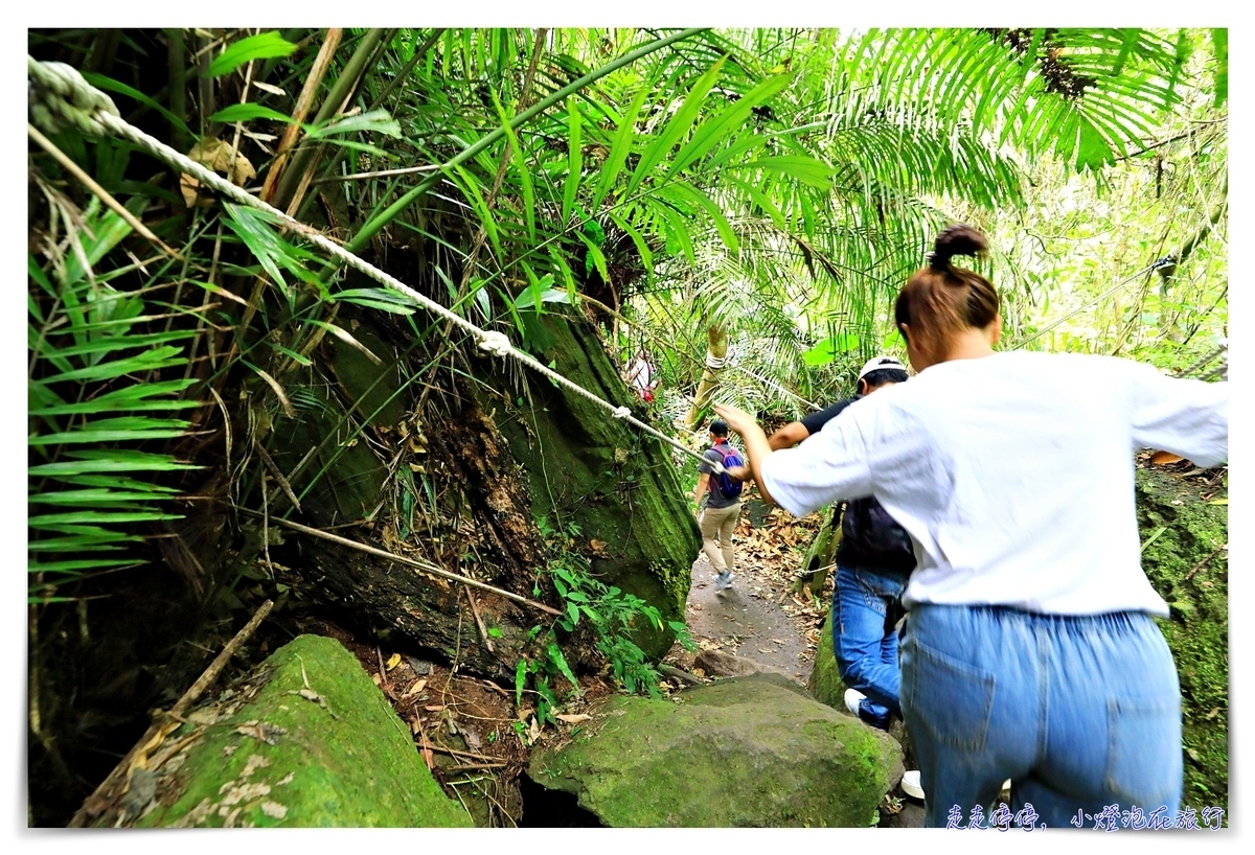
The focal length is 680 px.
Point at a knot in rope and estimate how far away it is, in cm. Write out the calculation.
Position in the image: (65, 99)
Endpoints: (26, 73), (106, 132)
Apparent size = √((106 − 26)² + (132 − 73)²) = 99 px
Actual size ≈ 11.9 cm
Depth = focal length × actual size / apparent size = 680 × 11.9 / 99 = 81.7 cm
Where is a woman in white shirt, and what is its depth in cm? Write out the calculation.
Position in the image: (1017, 552)
Endpoints: (936, 240), (1081, 823)
Apparent size = √((1081 − 936)² + (823 − 240)²) = 601 px
Actual size ≈ 84.9 cm
Depth = focal length × actual size / apparent size = 680 × 84.9 / 601 = 96.1 cm
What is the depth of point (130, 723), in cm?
105.4
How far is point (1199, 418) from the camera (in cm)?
101.4
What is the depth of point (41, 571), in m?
0.926
